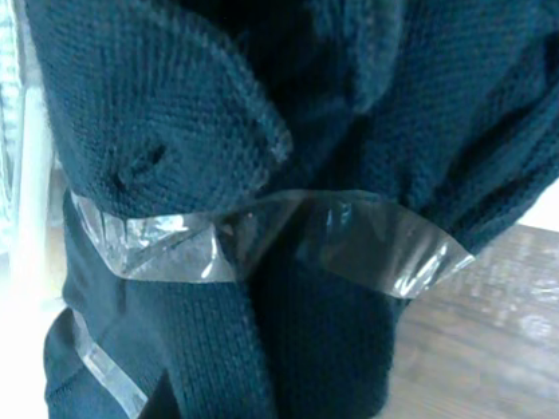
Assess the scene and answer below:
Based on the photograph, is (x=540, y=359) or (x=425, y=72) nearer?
(x=425, y=72)

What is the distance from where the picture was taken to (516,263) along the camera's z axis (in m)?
0.192

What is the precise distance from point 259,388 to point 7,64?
0.261 meters

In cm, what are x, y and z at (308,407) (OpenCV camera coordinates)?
(0.5, 3.3, 7.3)

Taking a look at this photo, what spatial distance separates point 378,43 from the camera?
80 millimetres

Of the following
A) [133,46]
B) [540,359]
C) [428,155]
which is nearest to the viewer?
[133,46]

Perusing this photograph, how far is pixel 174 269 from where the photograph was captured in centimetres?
8.0

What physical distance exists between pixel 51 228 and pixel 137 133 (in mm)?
228

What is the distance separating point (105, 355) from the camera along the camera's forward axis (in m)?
0.114

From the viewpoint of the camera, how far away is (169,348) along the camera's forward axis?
73 mm

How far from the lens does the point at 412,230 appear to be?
3.76 inches

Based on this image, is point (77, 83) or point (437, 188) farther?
point (437, 188)

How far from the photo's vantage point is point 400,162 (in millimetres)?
92

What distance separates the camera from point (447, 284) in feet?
0.662

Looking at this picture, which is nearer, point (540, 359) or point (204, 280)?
point (204, 280)

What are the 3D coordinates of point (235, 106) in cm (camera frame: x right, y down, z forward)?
(-0.8, -1.8, 7.5)

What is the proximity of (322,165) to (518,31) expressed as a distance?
1.85 inches

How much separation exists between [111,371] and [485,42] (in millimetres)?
117

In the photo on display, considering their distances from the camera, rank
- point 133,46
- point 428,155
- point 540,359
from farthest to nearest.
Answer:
point 540,359 > point 428,155 > point 133,46

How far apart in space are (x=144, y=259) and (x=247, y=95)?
0.122 feet

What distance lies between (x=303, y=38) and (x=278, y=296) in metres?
0.047

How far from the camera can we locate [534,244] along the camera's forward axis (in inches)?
7.44

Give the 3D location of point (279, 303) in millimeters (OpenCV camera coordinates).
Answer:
(0, 17, 81)
